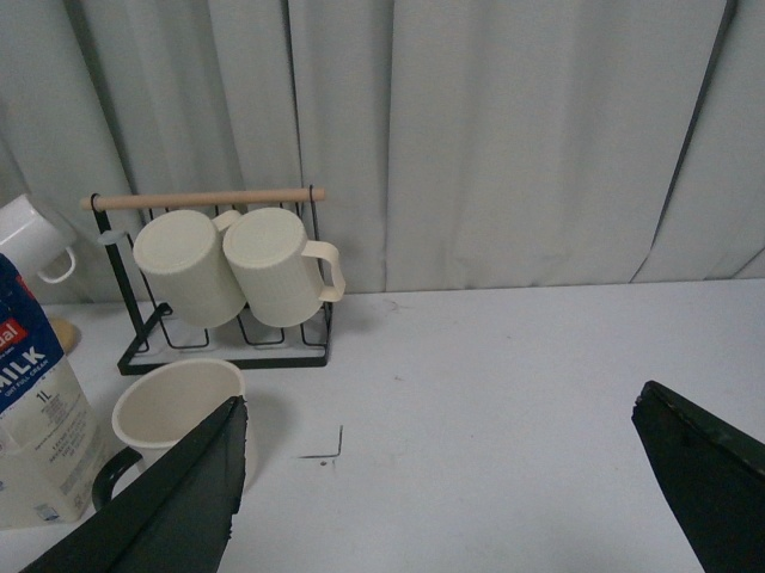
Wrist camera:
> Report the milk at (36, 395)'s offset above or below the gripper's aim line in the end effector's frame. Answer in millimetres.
You'd move 145 mm down.
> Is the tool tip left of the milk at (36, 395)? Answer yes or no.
No
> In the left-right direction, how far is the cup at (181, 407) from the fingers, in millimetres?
Estimate: 176 mm to the left.
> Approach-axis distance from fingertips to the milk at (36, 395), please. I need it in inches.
Still 6.2 in.
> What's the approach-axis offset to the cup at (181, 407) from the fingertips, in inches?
Looks like 8.5 in.
